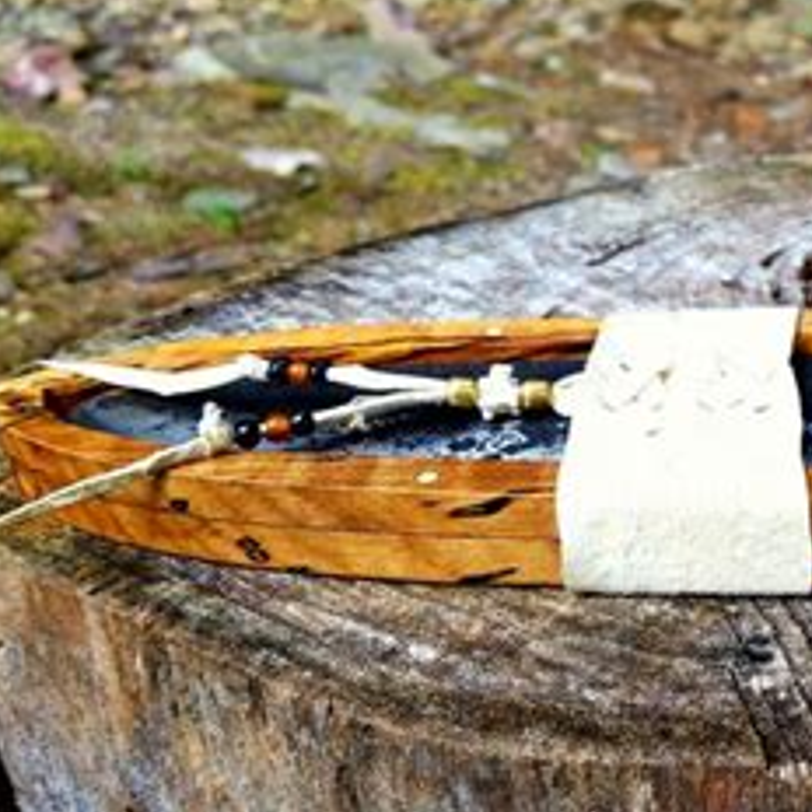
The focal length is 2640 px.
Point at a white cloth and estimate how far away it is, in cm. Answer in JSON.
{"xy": [687, 460], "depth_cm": 51.5}
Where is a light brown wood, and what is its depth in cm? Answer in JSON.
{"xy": [446, 488], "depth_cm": 51.2}
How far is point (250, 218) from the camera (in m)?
1.095
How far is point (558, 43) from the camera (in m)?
1.367
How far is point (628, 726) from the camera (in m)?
0.487
